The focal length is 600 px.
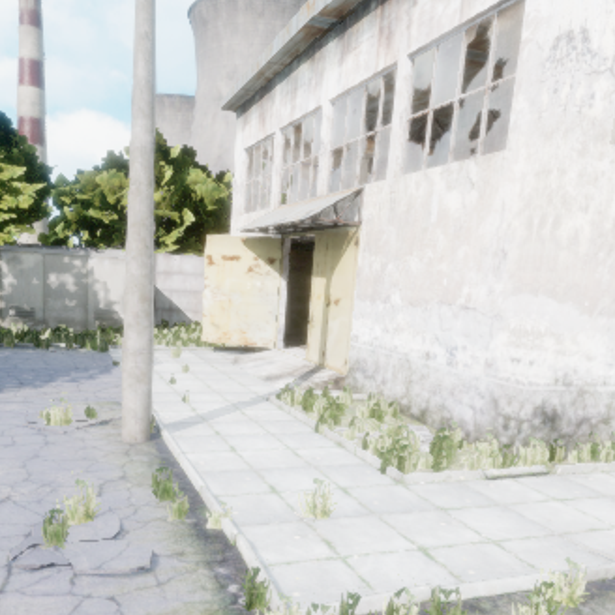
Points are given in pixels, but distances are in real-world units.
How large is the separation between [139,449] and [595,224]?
27.8 ft

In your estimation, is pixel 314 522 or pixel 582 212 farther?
pixel 582 212

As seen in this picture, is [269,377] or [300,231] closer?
[269,377]

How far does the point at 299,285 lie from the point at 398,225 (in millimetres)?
14194

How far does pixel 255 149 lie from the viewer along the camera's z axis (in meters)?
25.3

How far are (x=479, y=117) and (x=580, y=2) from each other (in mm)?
17413

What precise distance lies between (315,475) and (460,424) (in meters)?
4.18

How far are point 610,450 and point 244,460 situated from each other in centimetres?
694

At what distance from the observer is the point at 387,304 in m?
14.8

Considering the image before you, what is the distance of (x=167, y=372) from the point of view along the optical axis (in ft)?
56.6

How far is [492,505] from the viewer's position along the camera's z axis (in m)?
8.25

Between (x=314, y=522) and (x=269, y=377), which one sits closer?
(x=314, y=522)

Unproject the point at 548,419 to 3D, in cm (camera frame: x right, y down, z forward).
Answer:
(423, 205, 1078)

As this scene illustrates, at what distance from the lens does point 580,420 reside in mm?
11080

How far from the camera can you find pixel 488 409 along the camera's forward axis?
36.9 ft

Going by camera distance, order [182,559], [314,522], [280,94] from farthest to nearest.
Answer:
[280,94]
[314,522]
[182,559]

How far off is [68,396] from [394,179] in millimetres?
9066

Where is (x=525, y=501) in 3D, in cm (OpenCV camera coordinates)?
(312, 283, 854)

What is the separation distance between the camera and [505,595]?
5.69 metres

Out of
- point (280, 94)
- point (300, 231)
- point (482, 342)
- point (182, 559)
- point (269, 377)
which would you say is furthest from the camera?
point (280, 94)

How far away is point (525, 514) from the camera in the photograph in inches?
315

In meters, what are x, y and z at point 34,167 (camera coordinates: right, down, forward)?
(-13.65, -6.74, 30.29)

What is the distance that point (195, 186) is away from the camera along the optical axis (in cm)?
3334
